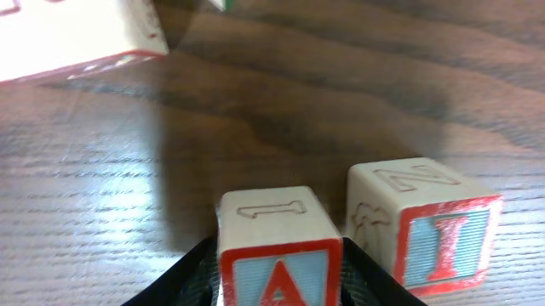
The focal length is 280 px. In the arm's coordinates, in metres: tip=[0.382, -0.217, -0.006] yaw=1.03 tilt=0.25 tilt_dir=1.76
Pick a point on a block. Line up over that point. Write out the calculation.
Block: at (422, 211)
Going straight down, the gripper lands at: (271, 251)
Error right in the picture ~ 0.033 m
Error up in the picture ~ 0.026 m
Picture right, in the arm's axes = (cos(yaw), sin(yaw)) = (cos(1.03), sin(1.03)) = (0.515, 0.857)
Picture up, in the arm's axes = (-sin(yaw), cos(yaw)) = (-0.857, 0.515)
Move = error right * picture right + error up * picture up = 0.033 * (0.515, 0.857) + 0.026 * (-0.857, 0.515) = (-0.005, 0.042) m
New position = tip + move = (0.382, -0.217) + (-0.005, 0.042) = (0.377, -0.175) m
Distance to move = sqrt((-0.005)**2 + 0.042**2) = 0.042 m
Lined up already (within 0.02 m)? 0.042 >= 0.02, so no
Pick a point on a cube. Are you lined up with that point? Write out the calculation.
Cube: at (71, 38)
Going straight down, the gripper lands at: (271, 251)
Error right in the picture ~ -0.038 m
Error up in the picture ~ 0.065 m
Picture right, in the arm's axes = (cos(yaw), sin(yaw)) = (cos(1.03), sin(1.03)) = (0.515, 0.857)
Picture up, in the arm's axes = (-sin(yaw), cos(yaw)) = (-0.857, 0.515)
Move = error right * picture right + error up * picture up = -0.038 * (0.515, 0.857) + 0.065 * (-0.857, 0.515) = (-0.075, 0.001) m
New position = tip + move = (0.382, -0.217) + (-0.075, 0.001) = (0.307, -0.216) m
Distance to move = sqrt((-0.075)**2 + 0.001**2) = 0.075 m
Lined up (within 0.02 m)? 0.075 >= 0.02, so no
